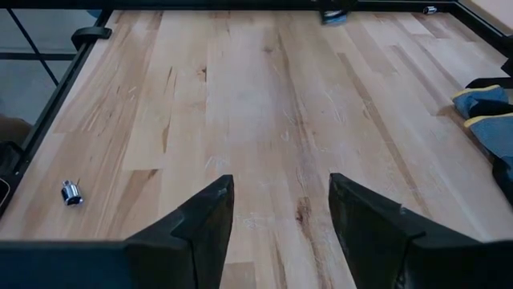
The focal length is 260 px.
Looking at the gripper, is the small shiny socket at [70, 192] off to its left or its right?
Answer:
left
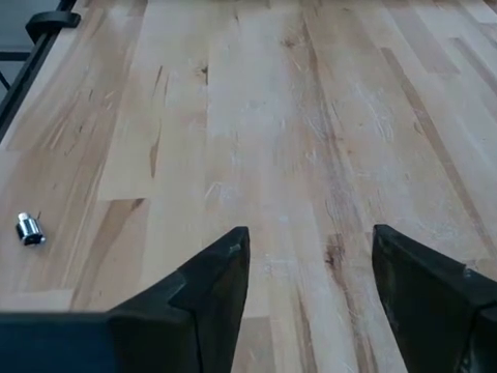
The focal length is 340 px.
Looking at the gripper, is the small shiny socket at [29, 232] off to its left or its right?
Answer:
left
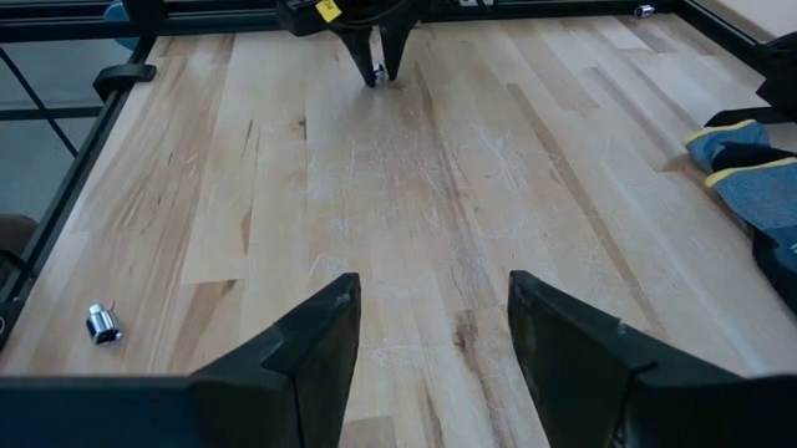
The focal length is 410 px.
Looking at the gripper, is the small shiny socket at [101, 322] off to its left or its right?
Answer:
left
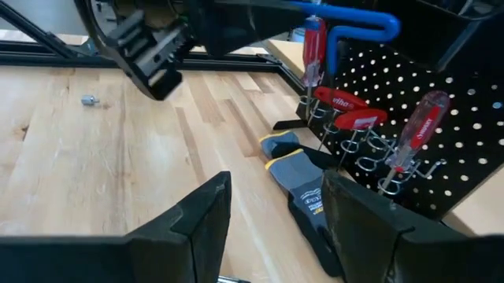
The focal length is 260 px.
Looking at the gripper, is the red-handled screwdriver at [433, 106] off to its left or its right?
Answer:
right
